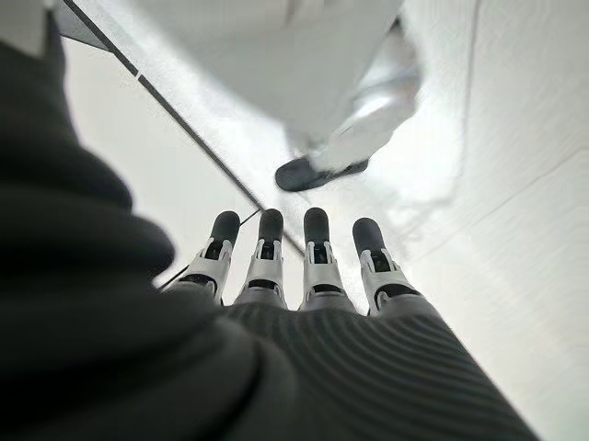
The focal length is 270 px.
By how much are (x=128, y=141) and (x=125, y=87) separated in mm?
154

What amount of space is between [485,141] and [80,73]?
2.048 feet

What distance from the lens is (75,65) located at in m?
0.371

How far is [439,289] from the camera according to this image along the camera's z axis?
533mm

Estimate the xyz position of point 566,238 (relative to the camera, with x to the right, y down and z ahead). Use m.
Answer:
(0.500, 0.024, 0.456)

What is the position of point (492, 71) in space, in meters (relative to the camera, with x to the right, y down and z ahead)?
(0.348, -0.242, 0.426)

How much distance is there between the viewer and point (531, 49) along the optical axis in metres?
0.404

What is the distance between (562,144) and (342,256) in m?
0.392

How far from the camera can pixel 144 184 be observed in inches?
12.32

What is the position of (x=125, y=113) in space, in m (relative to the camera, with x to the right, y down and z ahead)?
(-0.206, -0.156, 0.384)

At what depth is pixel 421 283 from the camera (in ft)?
1.757

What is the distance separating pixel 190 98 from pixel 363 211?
39.9 centimetres

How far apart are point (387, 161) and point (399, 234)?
0.465 feet

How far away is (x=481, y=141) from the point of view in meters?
0.455

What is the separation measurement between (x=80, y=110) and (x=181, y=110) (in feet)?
0.788

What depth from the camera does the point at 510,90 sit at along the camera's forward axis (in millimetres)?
427

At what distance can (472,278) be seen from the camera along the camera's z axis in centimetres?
51.5

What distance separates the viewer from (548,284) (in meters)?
0.481
